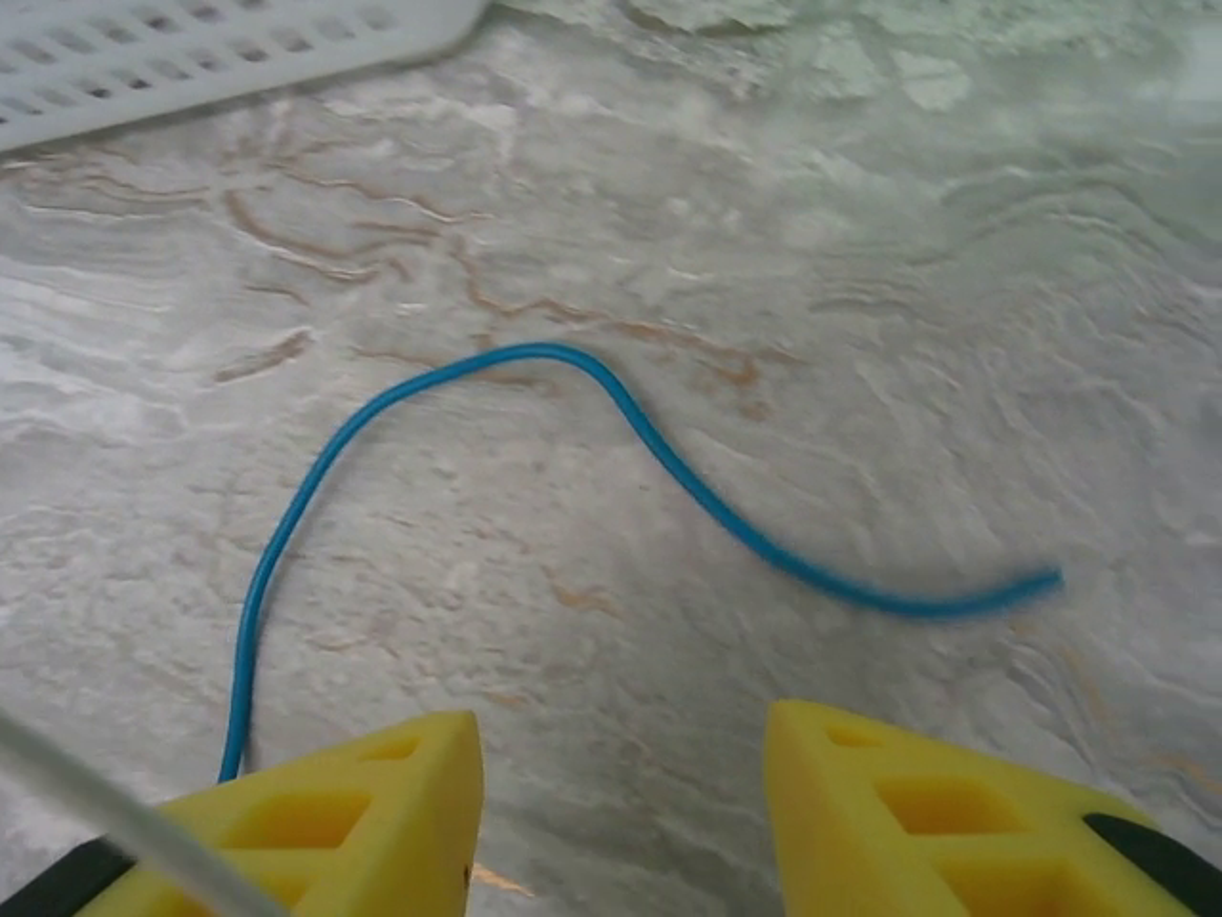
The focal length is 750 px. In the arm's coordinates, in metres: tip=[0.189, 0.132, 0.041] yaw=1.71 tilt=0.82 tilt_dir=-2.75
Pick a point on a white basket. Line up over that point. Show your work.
White basket: pixel (86, 65)
Where the gripper would land: (668, 737)
Offset right in the image: about -0.115 m
Offset up in the image: about 0.138 m
Image right, in the arm's axes = (cos(yaw), sin(yaw)) = (cos(1.71), sin(1.71)) = (-0.139, 0.990)
Image up, in the arm's axes = (-sin(yaw), cos(yaw)) = (-0.990, -0.139)
Move = offset right * image right + offset up * image up = -0.115 * (-0.139, 0.990) + 0.138 * (-0.990, -0.139) = (-0.121, -0.133) m
New position = tip + move = (0.189, 0.132) + (-0.121, -0.133) = (0.068, -0.001) m
Length of the move = sqrt((-0.121)^2 + (-0.133)^2) = 0.180 m
Already lined up (within 0.02 m)? 0.180 >= 0.02, so no
